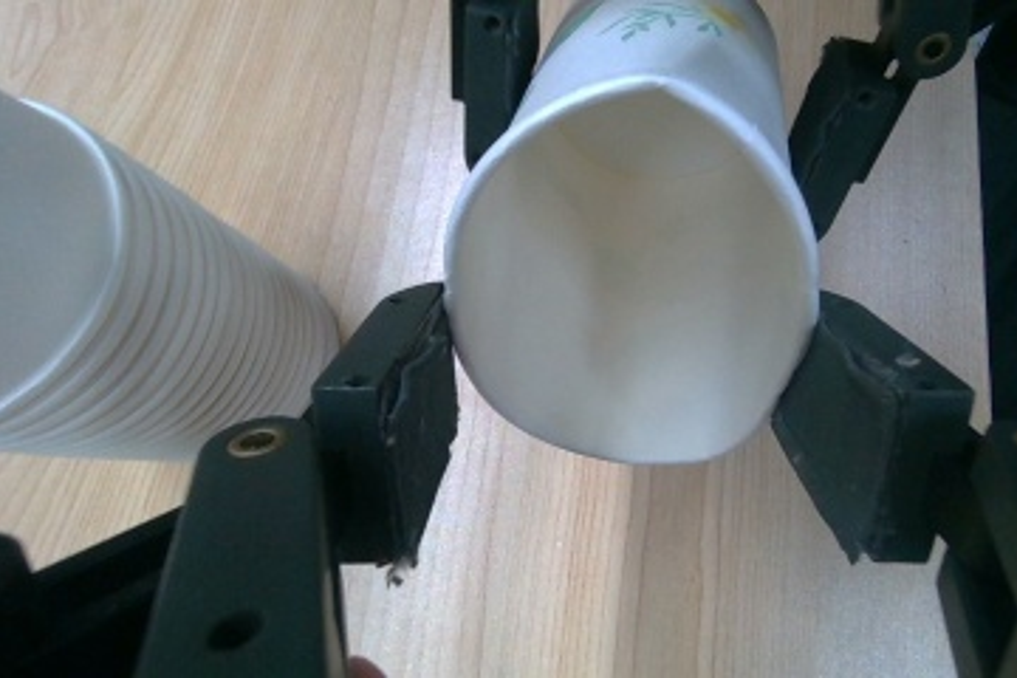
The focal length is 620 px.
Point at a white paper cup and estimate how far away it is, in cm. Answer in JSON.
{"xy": [631, 298], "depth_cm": 12.3}
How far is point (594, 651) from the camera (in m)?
0.19
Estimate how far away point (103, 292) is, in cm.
11.7
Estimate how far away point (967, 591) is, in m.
0.07
